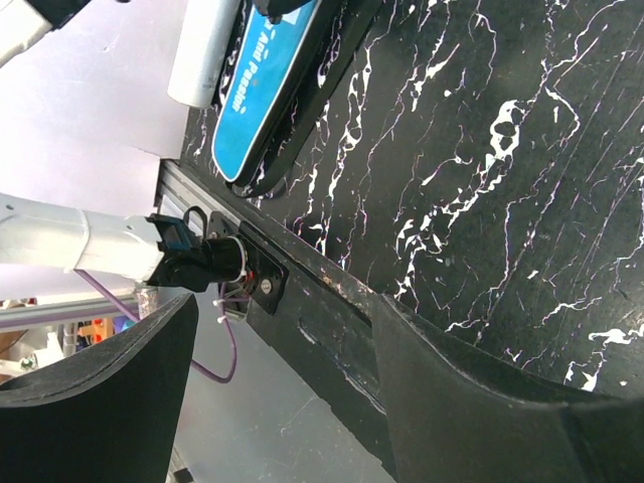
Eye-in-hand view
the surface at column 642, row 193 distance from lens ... 11.1 in
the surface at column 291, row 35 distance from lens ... 18.8 in
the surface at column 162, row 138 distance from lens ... 30.9 in
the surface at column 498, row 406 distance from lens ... 2.4 in
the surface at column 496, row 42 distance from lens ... 13.6 in
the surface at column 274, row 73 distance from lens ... 19.9 in
